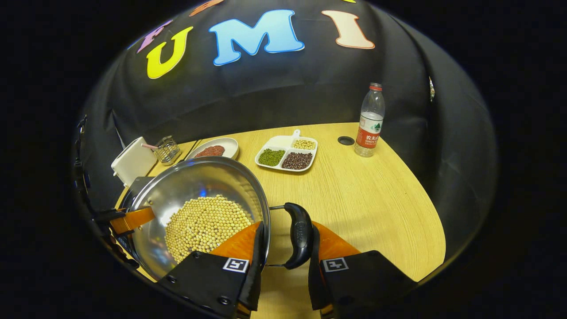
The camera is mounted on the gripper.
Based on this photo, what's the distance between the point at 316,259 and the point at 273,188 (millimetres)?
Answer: Estimated: 257 millimetres.
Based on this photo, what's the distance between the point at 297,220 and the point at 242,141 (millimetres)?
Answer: Estimated: 462 millimetres.
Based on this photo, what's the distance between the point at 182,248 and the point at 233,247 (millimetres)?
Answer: Estimated: 163 millimetres.
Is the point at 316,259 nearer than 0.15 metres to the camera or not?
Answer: Yes
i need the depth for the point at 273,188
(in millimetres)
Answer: Close to 322 millimetres.
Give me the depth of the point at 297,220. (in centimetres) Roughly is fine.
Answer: Depth: 12 centimetres.
